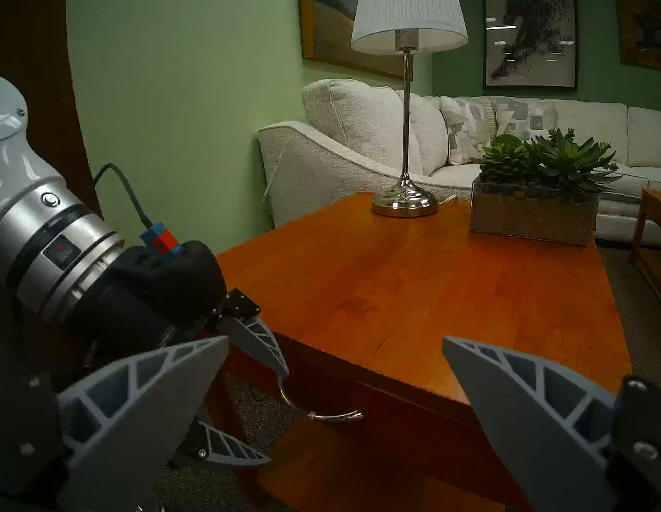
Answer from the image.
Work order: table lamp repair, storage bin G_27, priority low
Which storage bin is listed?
G_27
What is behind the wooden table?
A light-coloured sofa
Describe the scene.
A wooden table stands in a room with green walls, with a lamp and a planter of green plants on top. A light-coloured sofa with cushions sits behind it, and framed pictures hang on the walls. A robot arm with grey fingers reaches in from the left, and another pair of grey gripper fingers is in the foreground.
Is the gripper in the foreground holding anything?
No, its grey fingers are open with nothing between them.
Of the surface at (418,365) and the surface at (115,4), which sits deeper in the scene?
the surface at (115,4)
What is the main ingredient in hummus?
Chickpeas
